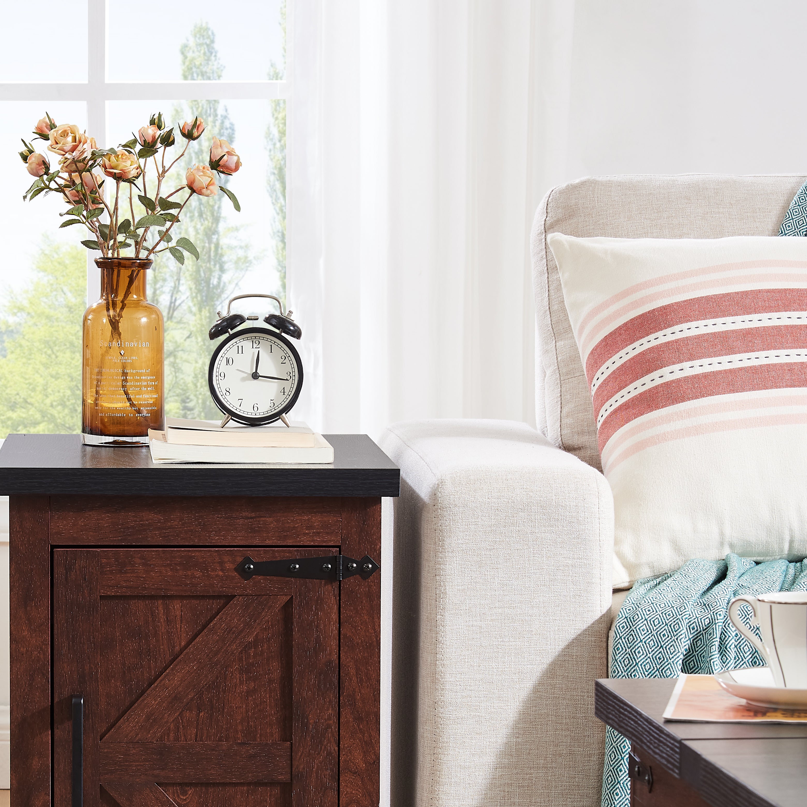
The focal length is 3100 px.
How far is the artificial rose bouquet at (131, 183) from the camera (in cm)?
311.3
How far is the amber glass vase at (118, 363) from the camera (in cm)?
312.6
